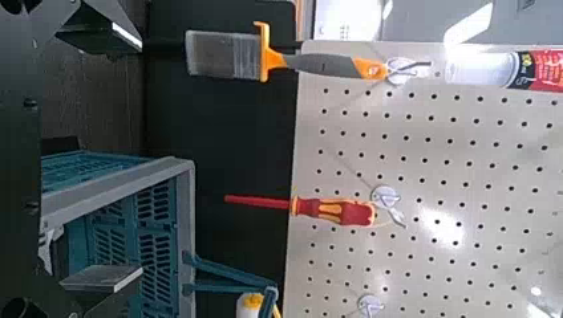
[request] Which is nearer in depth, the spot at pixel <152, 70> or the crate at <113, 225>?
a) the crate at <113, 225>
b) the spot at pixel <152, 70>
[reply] a) the crate at <113, 225>
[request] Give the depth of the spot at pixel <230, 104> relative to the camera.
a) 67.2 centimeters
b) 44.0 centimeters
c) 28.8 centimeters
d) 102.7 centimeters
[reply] b) 44.0 centimeters
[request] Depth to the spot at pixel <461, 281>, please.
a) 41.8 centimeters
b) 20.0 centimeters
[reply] a) 41.8 centimeters
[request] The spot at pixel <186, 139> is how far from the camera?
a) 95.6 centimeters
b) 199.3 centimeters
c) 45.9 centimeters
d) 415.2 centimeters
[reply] c) 45.9 centimeters
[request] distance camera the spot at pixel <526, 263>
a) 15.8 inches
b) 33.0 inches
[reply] a) 15.8 inches
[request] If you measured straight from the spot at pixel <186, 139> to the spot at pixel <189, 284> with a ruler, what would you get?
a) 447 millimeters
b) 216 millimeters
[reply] b) 216 millimeters
